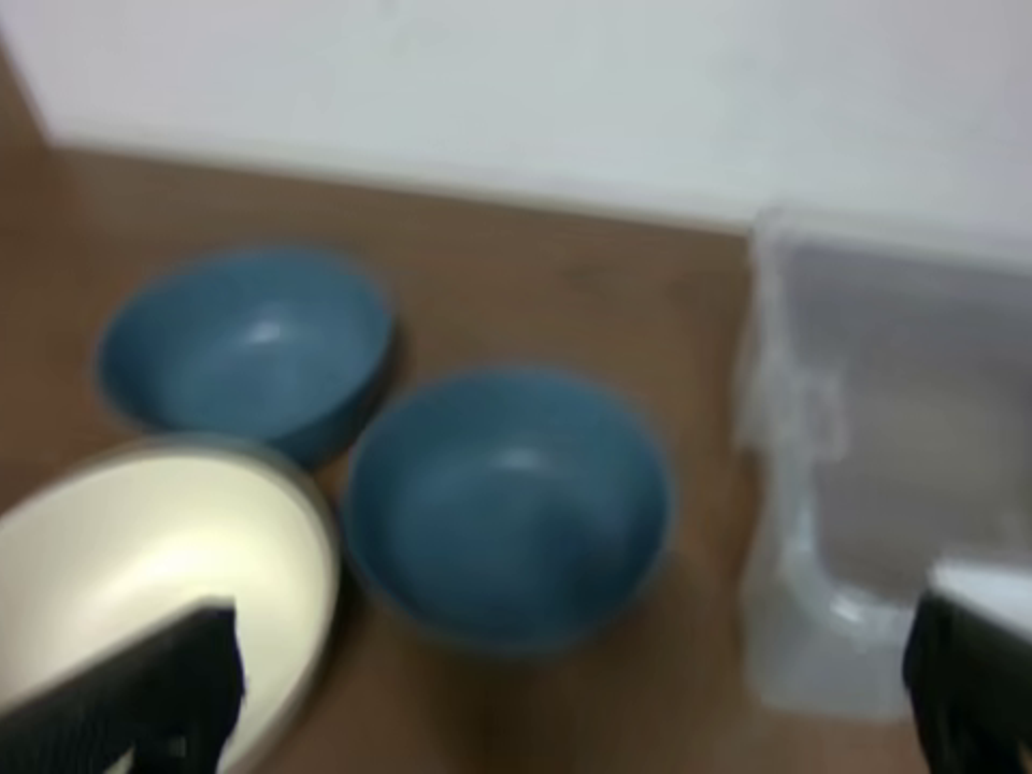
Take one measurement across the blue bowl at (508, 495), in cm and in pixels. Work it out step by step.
True span ~ 16.3 cm
Opposite edges: (417, 620), (597, 390)
Span in pixels = sqrt((597 - 417)**2 + (620 - 390)**2) = 292 px
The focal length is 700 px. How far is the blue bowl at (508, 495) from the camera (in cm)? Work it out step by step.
Distance = focal length * true span / span in pixels = 700 * 16.3 / 292 = 39.1 cm
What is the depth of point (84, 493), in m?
0.347
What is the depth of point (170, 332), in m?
0.451
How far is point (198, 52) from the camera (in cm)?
59.4
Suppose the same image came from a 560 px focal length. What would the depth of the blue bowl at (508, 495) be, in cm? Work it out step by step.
Distance = focal length * true span / span in pixels = 560 * 16.3 / 292 = 31.3 cm
